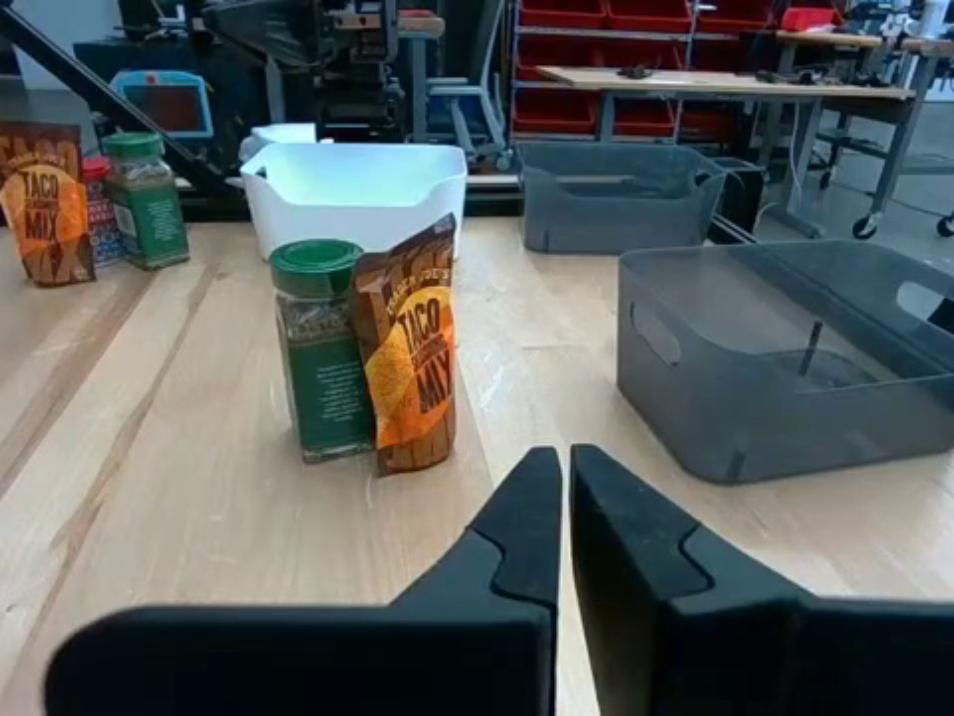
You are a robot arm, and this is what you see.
Which of the brown packet at (30,150) or the green-lidded jar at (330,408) would a right-to-left scan of the image pass over second?
the brown packet
If the green-lidded jar were put where the brown packet at (30,150) is and the brown packet at (30,150) where the green-lidded jar is, would the brown packet at (30,150) be moving toward the camera?
yes
In a nearest-first ordering of the brown packet at (30,150) and the green-lidded jar by distance from the camera, would placing the green-lidded jar second be wrong or correct?
wrong
Is pulling the green-lidded jar to the left in the photo a way to move it away from the brown packet at (30,150)?
no
